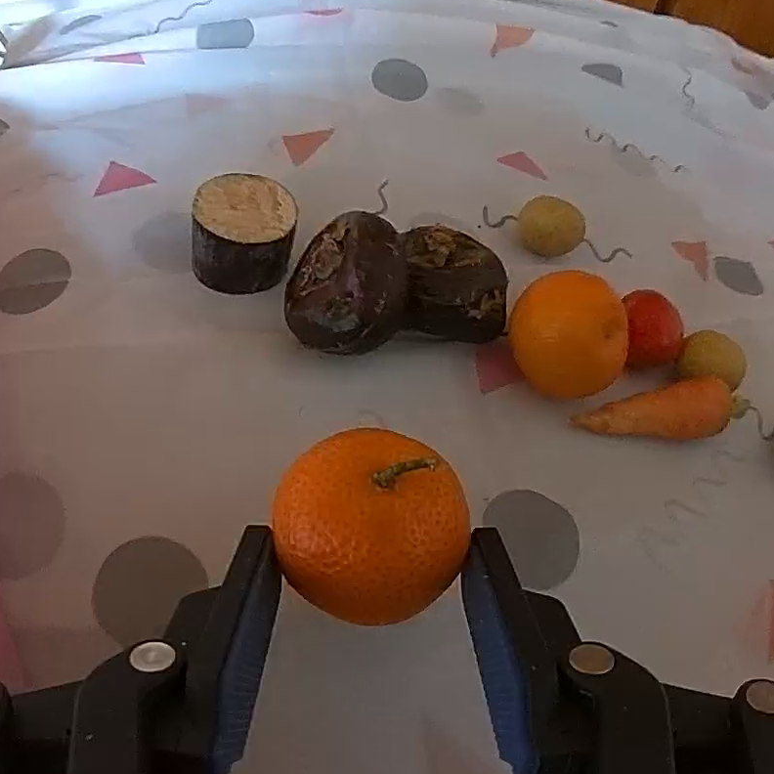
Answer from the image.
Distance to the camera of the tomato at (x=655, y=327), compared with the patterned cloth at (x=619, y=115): closer.
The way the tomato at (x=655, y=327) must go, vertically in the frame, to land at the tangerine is down.
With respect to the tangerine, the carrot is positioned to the right in the frame.
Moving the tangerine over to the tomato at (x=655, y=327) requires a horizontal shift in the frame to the right.
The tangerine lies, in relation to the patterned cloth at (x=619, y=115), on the left side of it in the image.
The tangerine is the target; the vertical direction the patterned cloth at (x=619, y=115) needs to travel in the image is down.
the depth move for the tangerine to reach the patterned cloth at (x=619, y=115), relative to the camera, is farther
